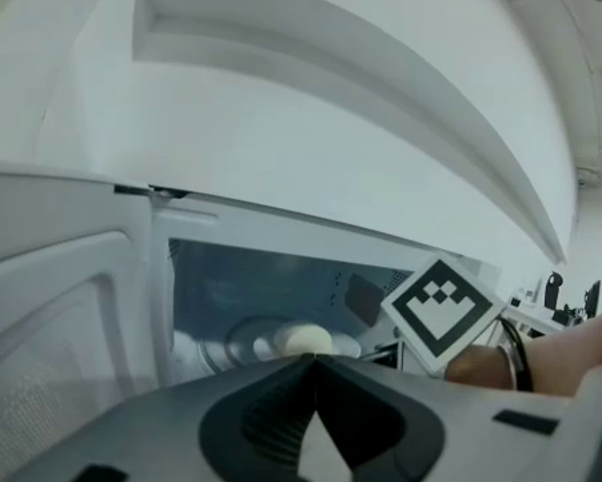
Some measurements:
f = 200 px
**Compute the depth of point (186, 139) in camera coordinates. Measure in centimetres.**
Approximately 39.4cm.

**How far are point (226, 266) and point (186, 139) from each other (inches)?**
They're about 11.5in apart.

